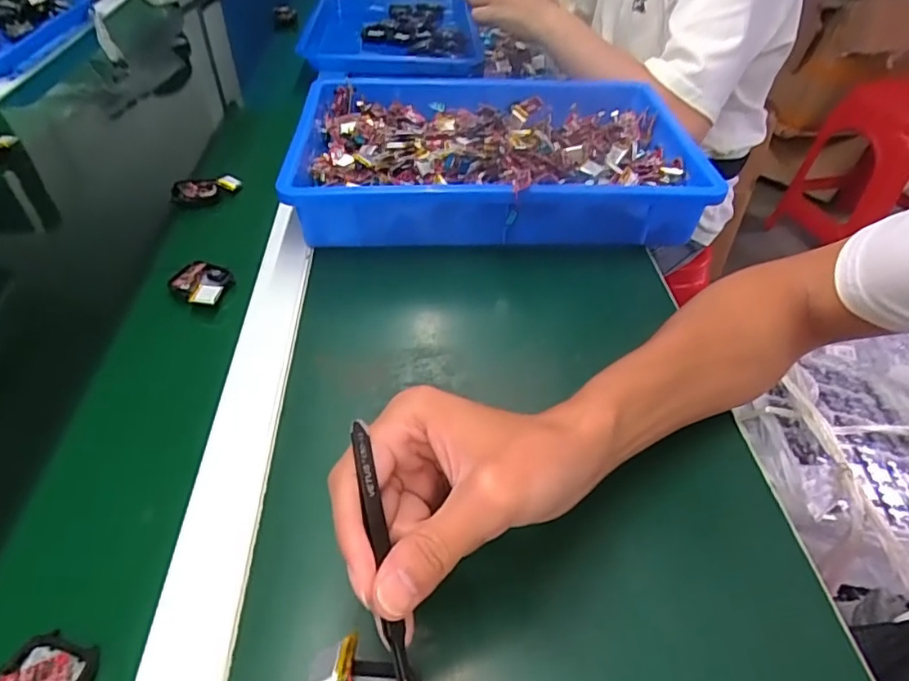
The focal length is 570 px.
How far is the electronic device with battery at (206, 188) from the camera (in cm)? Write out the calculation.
Edges: (171, 195), (242, 186)
Actual span ~ 7.2 cm
Apparent span = sqrt((242 - 171)**2 + (195 - 186)**2) = 72 px
Depth = focal length * actual span / apparent span = 570 * 7.2 / 72 = 57.0 cm
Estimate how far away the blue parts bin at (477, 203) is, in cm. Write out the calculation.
Edges: (276, 183), (729, 186)
Actual span ~ 45.9 cm
Apparent span = sqrt((729 - 276)**2 + (186 - 183)**2) = 453 px
Depth = focal length * actual span / apparent span = 570 * 45.9 / 453 = 57.8 cm
